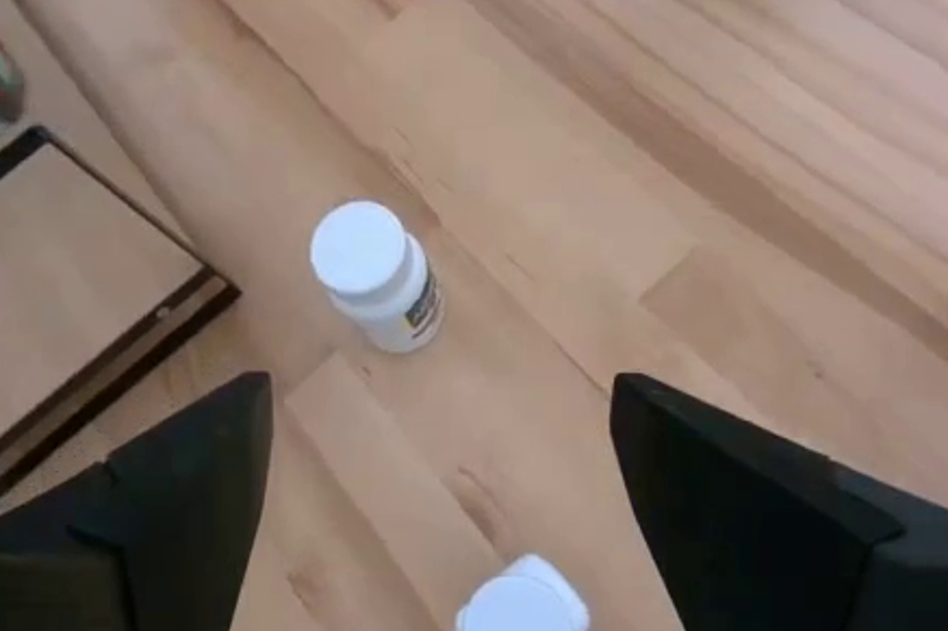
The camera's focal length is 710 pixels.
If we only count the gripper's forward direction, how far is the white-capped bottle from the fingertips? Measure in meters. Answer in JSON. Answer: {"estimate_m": 0.099}
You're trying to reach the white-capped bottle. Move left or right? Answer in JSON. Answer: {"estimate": "right"}
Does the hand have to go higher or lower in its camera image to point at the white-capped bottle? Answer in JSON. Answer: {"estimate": "down"}
